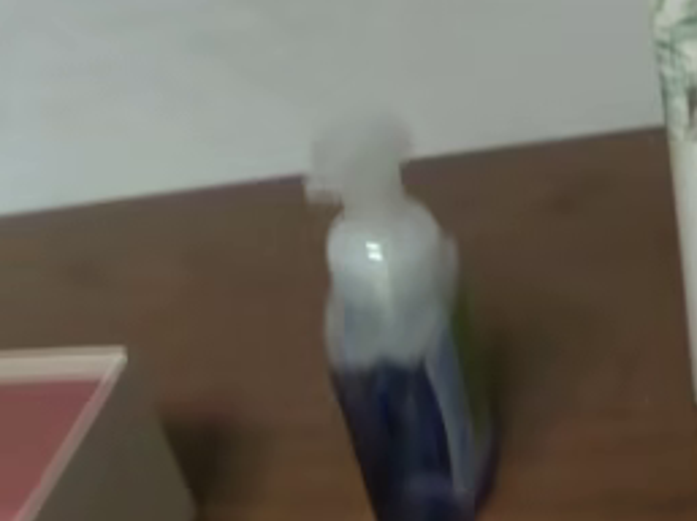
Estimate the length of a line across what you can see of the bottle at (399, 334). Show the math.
Physical size ≈ 4.9 cm
Opposite edges: (328, 350), (461, 321)
Size in pixels = sqrt((461 - 328)^2 + (350 - 321)^2) = 136 px
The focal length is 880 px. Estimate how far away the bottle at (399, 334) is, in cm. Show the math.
Distance = focal length * physical size / size in pixels = 880 * 4.9 / 136 = 31.7 cm
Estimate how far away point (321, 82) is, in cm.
63.3
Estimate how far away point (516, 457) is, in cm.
37.7
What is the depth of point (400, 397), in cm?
31.1
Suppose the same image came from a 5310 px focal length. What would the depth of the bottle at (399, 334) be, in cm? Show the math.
Distance = focal length * physical size / size in pixels = 5310 * 4.9 / 136 = 191.3 cm
